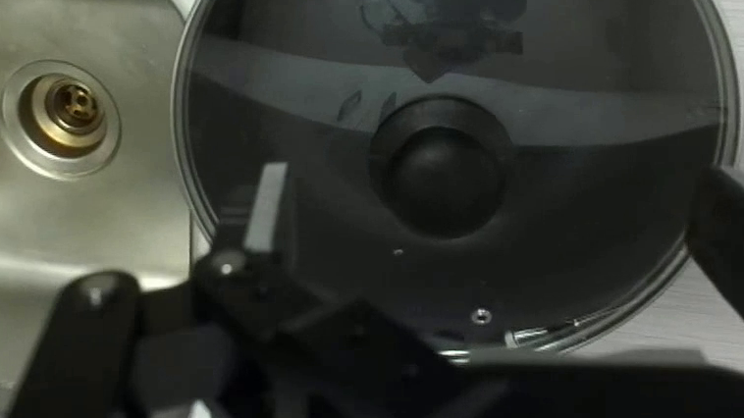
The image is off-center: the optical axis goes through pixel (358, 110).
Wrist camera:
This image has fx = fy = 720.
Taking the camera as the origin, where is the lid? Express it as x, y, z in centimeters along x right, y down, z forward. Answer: 4.2, -2.5, 29.9
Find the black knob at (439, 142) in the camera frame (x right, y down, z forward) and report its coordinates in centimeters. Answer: 3.2, 1.3, 27.8
